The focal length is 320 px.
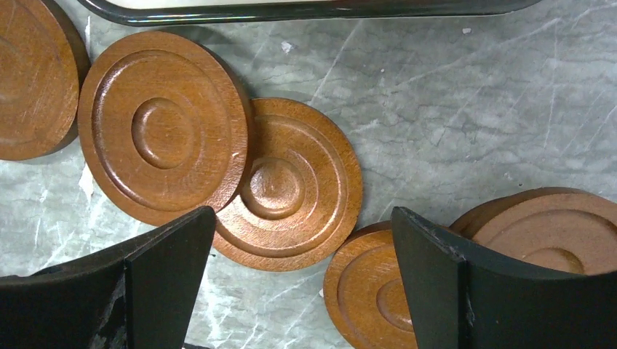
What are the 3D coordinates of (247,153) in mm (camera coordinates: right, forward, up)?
(-38, 179, 11)

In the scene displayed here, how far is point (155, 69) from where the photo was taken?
176 mm

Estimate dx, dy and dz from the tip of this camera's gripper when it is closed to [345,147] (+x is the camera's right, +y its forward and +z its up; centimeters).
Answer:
(2.3, 3.0, 3.3)

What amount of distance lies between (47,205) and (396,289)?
9.50 inches

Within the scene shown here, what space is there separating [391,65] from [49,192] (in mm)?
239

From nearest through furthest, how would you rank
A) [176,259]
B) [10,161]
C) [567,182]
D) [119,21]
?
[176,259], [119,21], [567,182], [10,161]

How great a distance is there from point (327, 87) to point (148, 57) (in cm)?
10.1

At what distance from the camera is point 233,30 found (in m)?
0.177

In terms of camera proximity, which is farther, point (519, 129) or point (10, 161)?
point (10, 161)

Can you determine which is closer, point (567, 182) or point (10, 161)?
point (567, 182)

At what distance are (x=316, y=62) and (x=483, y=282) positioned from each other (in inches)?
5.68

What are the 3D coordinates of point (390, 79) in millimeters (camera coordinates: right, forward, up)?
(43, 178, 53)

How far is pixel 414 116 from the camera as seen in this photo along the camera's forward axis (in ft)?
0.600

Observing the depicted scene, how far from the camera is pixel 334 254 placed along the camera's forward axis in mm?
205

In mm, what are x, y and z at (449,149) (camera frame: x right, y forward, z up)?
(80, 187, 14)

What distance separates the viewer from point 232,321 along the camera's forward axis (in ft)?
0.758

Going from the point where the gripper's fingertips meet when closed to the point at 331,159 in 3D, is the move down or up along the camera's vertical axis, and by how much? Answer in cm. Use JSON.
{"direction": "up", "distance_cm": 2.6}

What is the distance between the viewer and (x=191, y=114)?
181 mm

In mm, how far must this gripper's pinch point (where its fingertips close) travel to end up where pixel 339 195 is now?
45

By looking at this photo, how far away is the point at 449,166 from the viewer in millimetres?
189

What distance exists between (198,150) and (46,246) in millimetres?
148

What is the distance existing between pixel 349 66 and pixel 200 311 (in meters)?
0.200

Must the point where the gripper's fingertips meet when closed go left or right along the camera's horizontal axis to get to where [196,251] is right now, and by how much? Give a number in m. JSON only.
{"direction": "left", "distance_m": 0.043}

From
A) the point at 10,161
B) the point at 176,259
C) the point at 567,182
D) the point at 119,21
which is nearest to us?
the point at 176,259

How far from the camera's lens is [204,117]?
178 millimetres

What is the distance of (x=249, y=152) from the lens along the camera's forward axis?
0.181 metres
